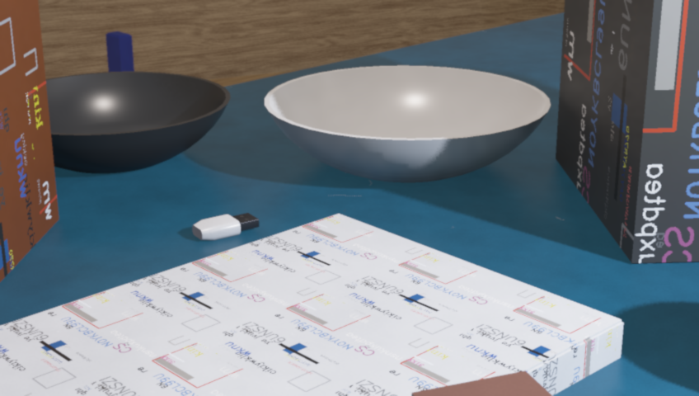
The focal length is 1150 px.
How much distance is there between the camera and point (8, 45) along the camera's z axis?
546 millimetres

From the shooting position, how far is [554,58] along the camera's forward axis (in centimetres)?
98.1

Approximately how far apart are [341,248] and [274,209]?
107mm

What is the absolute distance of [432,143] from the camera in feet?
2.047

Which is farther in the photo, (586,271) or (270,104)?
(270,104)

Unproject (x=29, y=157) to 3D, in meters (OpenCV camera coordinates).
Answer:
(-0.160, -0.020, 0.577)

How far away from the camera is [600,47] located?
61.0cm

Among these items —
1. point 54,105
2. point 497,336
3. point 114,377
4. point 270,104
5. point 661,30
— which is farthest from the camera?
point 54,105

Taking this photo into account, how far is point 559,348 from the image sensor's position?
0.444m

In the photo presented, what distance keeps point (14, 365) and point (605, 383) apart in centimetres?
22.7

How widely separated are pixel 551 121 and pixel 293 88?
0.613ft

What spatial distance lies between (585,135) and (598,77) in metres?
0.042

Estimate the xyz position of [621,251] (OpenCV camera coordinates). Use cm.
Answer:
(13.6, 2.7, 57.9)

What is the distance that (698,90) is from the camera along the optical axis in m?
0.535

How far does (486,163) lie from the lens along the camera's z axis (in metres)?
0.667

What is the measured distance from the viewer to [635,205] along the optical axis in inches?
21.85

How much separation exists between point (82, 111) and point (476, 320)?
1.300 feet

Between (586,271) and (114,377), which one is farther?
(586,271)

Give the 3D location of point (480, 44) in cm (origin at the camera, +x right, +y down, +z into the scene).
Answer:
(11.8, -13.7, 103.4)

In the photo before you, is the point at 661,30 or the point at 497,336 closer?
the point at 497,336

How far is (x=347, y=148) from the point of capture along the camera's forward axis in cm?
63.7

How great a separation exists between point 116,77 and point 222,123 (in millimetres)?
78

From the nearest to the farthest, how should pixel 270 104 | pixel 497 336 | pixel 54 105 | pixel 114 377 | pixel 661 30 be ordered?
pixel 114 377
pixel 497 336
pixel 661 30
pixel 270 104
pixel 54 105
